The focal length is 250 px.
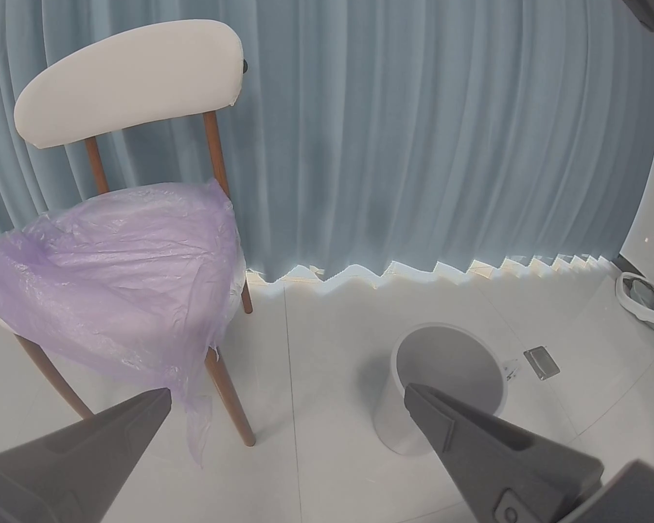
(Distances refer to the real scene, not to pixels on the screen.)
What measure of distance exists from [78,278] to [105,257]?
52 mm

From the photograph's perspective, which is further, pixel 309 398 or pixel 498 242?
pixel 498 242

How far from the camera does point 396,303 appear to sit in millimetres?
906

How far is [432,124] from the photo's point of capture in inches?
27.97

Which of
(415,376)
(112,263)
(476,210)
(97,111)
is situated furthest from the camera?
(476,210)

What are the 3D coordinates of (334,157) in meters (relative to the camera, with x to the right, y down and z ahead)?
(0.025, -0.270, 0.637)

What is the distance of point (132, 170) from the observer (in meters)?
0.548

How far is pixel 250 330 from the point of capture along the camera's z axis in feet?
2.369

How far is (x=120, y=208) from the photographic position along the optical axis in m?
0.320

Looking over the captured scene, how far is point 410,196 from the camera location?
33.09 inches

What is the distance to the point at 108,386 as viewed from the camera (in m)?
0.469

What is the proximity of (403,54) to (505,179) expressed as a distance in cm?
59.8

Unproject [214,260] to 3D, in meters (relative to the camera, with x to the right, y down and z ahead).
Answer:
(-0.124, -0.001, 0.261)

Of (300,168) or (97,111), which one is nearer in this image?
(97,111)

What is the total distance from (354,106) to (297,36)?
0.759 feet

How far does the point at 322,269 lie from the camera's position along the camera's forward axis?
86.4cm

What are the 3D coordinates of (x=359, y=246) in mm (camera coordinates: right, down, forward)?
(116, -53, 912)

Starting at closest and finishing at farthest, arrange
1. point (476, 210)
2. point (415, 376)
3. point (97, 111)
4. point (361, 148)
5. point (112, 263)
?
point (112, 263)
point (97, 111)
point (415, 376)
point (361, 148)
point (476, 210)

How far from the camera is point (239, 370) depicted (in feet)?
2.002

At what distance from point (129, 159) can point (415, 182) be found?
87.9 cm

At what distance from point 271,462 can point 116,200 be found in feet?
1.954

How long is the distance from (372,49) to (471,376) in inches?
32.05
